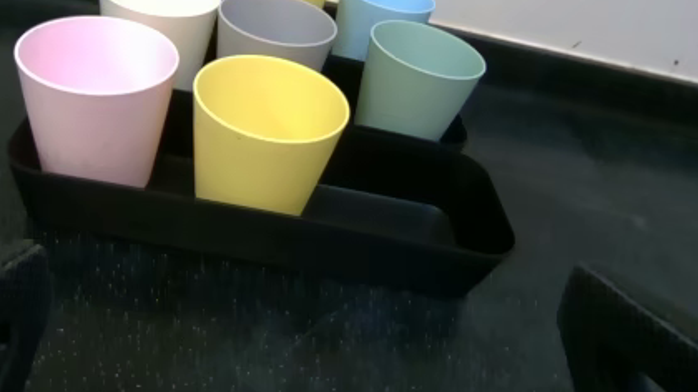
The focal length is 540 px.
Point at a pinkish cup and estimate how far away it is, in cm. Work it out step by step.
Pixel: (95, 60)
Opposite edges: (77, 174), (103, 17)
Apparent span = √((103 - 77)² + (174 - 17)²) = 159 px
Actual span ≈ 8.2 cm
Depth = focal length · actual span / apparent span = 540 · 8.2 / 159 = 27.8 cm
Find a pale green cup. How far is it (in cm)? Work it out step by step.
Pixel: (412, 92)
Opposite edges: (365, 69), (472, 90)
Apparent span = √((472 - 365)² + (90 - 69)²) = 109 px
Actual span ≈ 6.7 cm
Depth = focal length · actual span / apparent span = 540 · 6.7 / 109 = 33.2 cm
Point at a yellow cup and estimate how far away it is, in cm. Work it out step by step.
Pixel: (268, 103)
Opposite edges: (251, 207), (278, 58)
Apparent span = √((278 - 251)² + (207 - 58)²) = 151 px
Actual span ≈ 8.0 cm
Depth = focal length · actual span / apparent span = 540 · 8.0 / 151 = 28.6 cm
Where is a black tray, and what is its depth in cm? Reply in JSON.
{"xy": [416, 220], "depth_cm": 34.0}
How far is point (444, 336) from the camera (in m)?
0.272
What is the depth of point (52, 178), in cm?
25.4
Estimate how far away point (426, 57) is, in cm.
37.3
